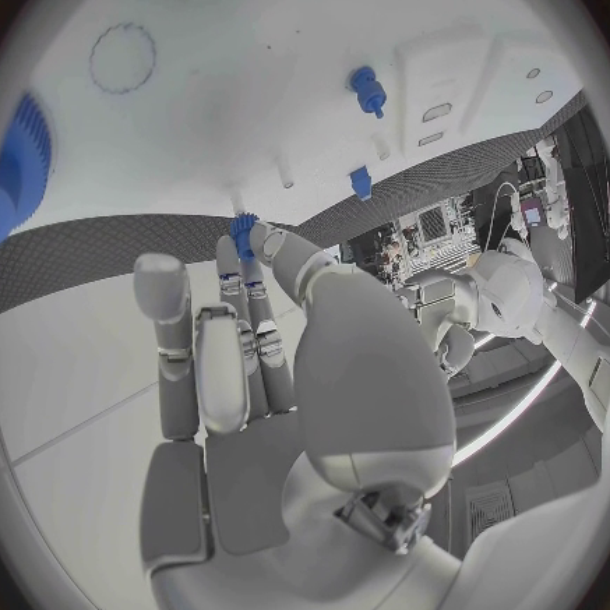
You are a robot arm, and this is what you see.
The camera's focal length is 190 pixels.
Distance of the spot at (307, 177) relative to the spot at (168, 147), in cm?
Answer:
approximately 11.6 cm
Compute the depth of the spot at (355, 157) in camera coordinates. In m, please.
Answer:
approximately 0.143 m
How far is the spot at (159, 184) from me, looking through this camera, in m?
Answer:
approximately 0.082 m
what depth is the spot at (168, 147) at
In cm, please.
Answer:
approximately 6.4 cm
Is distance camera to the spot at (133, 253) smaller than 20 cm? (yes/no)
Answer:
yes
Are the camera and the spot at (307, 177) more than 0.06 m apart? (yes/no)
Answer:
yes
